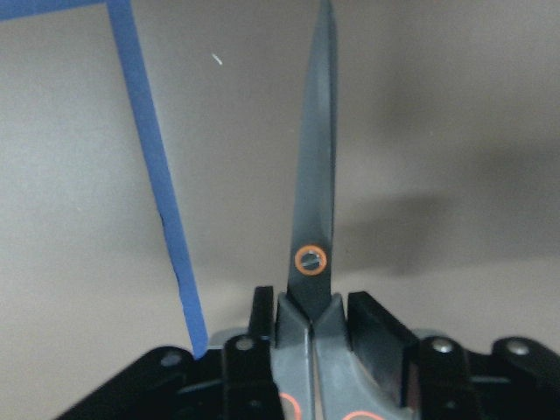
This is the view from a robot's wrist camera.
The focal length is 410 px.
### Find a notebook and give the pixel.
not in this picture

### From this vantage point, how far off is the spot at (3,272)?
19.3 centimeters

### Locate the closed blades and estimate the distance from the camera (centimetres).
(315,175), 13.3 centimeters

